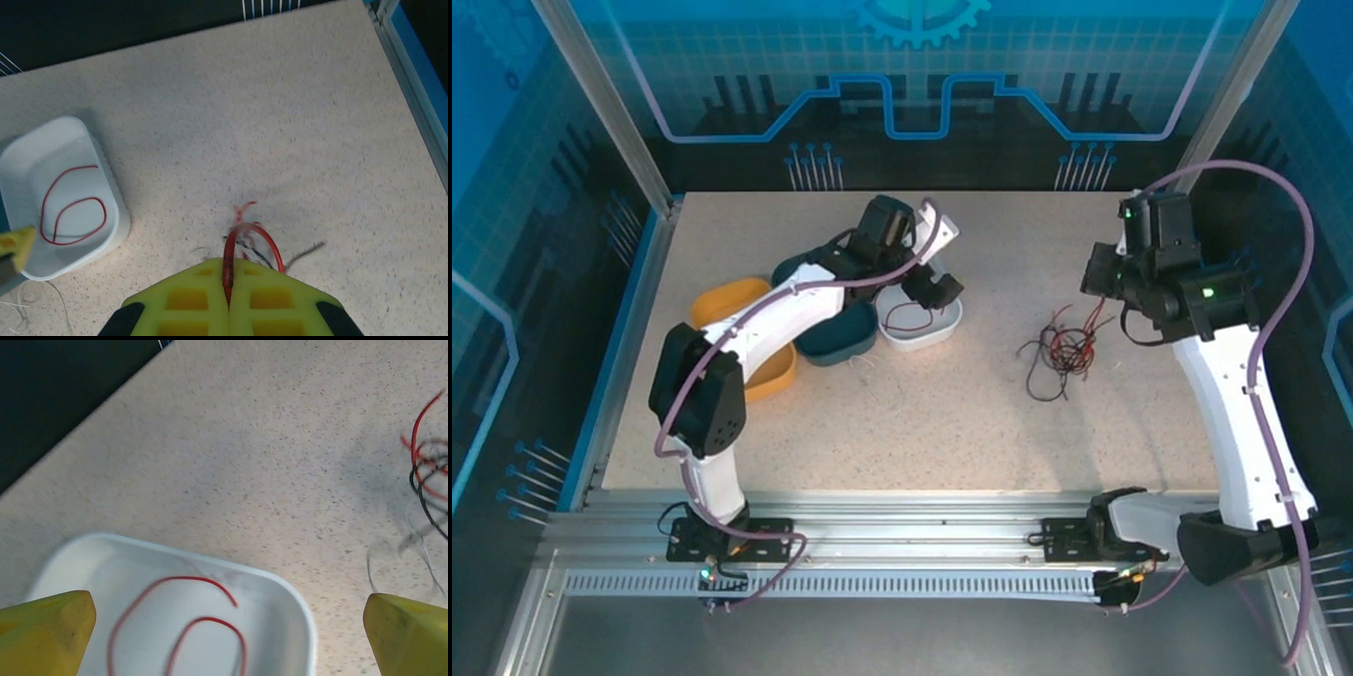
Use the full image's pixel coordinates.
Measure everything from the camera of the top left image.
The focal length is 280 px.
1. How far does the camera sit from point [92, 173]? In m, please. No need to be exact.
0.48
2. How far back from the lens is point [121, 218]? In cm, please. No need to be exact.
39
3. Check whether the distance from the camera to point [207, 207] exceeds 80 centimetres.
No.
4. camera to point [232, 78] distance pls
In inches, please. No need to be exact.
20
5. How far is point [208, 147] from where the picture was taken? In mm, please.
471
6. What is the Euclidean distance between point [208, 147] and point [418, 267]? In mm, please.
352
